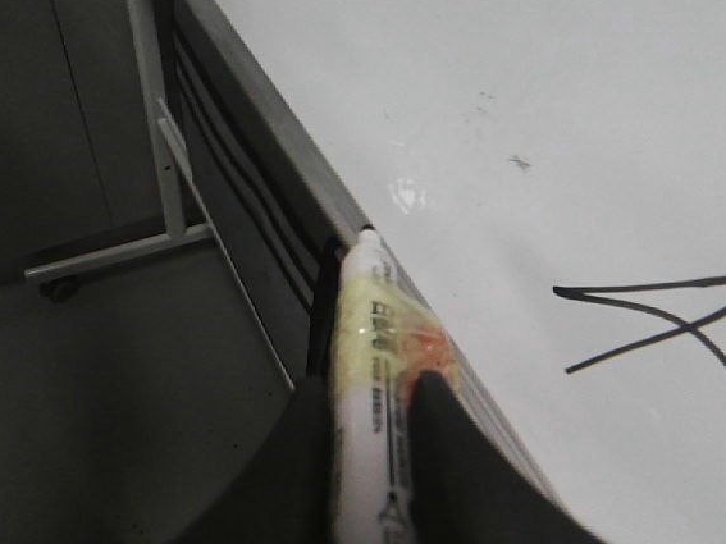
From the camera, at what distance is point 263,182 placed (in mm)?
585

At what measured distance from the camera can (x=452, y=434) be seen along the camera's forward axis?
3.57 inches

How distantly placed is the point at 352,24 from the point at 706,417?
0.288 m

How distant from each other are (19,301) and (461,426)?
1320 mm

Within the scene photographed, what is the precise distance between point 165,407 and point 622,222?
3.325 ft

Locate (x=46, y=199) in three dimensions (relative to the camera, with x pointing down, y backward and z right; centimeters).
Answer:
(-12.5, -108.0, -53.8)

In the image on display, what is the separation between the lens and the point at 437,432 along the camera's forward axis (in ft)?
0.301

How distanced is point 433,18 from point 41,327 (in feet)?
3.578

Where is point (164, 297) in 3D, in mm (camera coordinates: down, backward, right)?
(51, -1272, -399)

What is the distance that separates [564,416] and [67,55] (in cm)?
87.2

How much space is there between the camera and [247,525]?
7.1 centimetres

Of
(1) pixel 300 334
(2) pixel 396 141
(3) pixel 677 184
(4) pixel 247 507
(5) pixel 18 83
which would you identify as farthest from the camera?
(5) pixel 18 83

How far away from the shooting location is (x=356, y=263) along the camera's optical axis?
131mm

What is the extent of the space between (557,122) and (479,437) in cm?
24.3

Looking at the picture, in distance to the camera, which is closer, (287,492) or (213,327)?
(287,492)

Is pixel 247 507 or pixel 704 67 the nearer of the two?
pixel 247 507

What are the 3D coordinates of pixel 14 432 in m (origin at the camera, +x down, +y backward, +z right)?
(0.267, -1.076, -0.583)

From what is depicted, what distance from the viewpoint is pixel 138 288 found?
1276mm

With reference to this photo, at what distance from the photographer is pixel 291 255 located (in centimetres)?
57.5

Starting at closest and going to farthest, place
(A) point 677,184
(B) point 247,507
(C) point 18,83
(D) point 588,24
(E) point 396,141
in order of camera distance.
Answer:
(B) point 247,507 → (A) point 677,184 → (D) point 588,24 → (E) point 396,141 → (C) point 18,83

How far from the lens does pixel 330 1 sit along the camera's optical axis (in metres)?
0.401

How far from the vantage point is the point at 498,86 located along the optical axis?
322 mm

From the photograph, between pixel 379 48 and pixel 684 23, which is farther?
pixel 379 48
